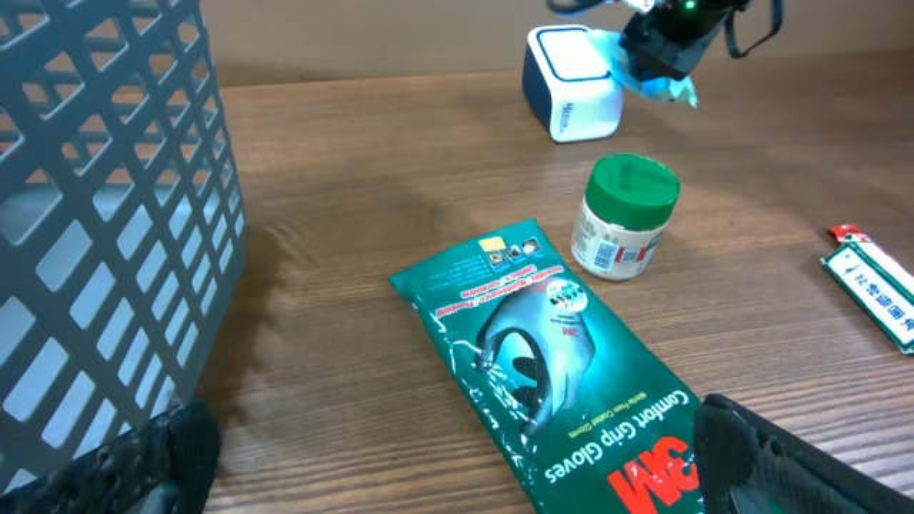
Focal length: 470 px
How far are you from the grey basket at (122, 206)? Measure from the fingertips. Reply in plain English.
About 180 mm from the grey basket at (122, 206).

